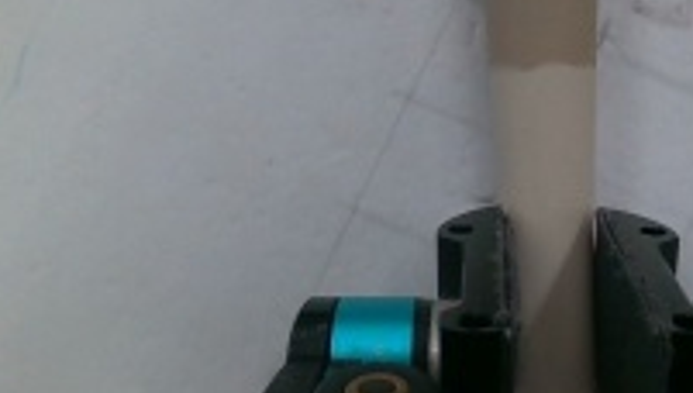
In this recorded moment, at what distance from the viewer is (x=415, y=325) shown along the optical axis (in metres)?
0.078

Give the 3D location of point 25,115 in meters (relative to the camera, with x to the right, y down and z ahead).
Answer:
(-0.051, -0.013, 0.133)

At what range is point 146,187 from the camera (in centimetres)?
12.6

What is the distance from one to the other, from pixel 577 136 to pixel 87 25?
3.35 inches

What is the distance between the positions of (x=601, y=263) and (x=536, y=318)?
0.011m

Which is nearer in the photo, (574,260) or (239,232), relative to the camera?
(574,260)

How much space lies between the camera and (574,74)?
9.1 centimetres

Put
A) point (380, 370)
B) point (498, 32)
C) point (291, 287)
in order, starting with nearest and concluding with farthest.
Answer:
1. point (380, 370)
2. point (498, 32)
3. point (291, 287)

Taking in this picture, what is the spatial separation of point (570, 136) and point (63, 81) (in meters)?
0.085

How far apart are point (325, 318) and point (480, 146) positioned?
4.8 cm

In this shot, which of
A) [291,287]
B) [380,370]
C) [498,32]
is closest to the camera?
[380,370]

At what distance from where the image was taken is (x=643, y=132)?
4.49 inches

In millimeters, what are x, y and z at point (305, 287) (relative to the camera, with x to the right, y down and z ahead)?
(-6, 14, 118)

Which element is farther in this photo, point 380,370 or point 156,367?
point 156,367

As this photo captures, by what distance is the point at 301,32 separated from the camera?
0.419 ft

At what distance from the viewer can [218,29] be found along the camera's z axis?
0.130 metres

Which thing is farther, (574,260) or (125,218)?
(125,218)

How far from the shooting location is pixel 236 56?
12.9 cm

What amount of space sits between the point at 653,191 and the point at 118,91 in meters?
0.088

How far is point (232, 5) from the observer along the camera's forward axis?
0.131m

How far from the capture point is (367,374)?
7.1 centimetres

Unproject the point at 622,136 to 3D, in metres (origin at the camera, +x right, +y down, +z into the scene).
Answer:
(0.044, -0.010, 0.114)

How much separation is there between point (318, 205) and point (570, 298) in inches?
1.79
